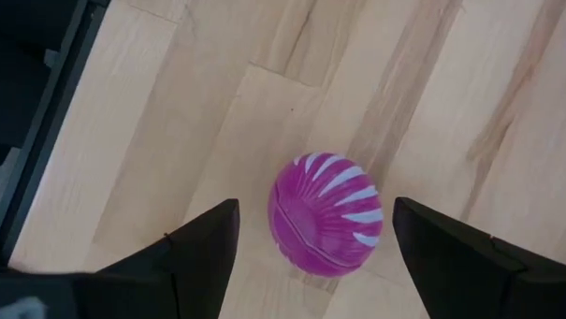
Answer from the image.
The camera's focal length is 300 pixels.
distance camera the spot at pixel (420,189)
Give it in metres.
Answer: about 0.159 m
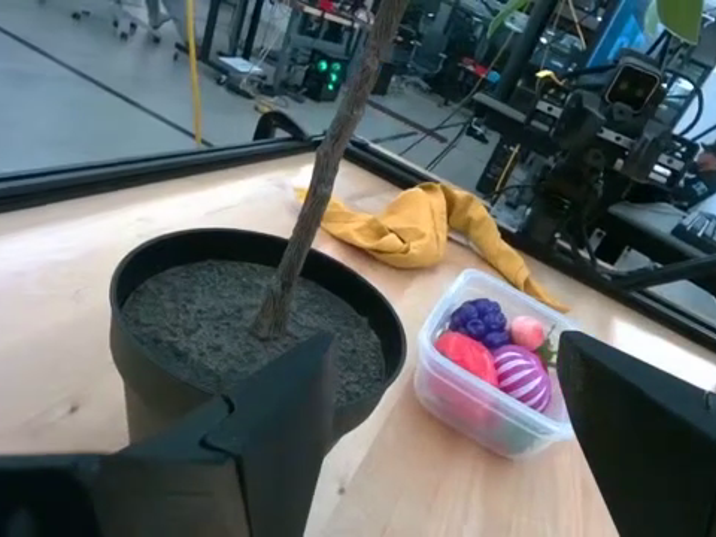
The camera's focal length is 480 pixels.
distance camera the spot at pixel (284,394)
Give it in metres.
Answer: about 0.076 m
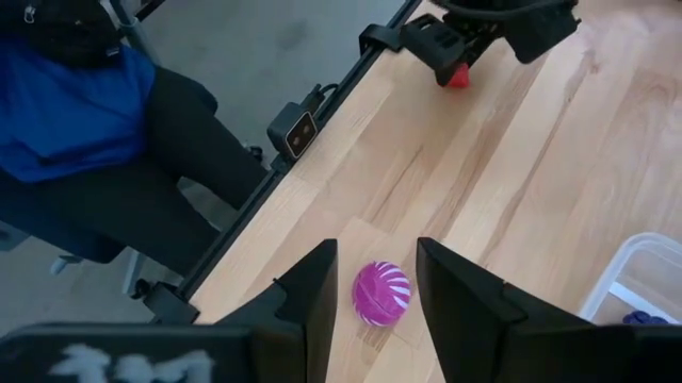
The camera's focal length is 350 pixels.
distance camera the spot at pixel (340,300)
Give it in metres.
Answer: about 0.334 m
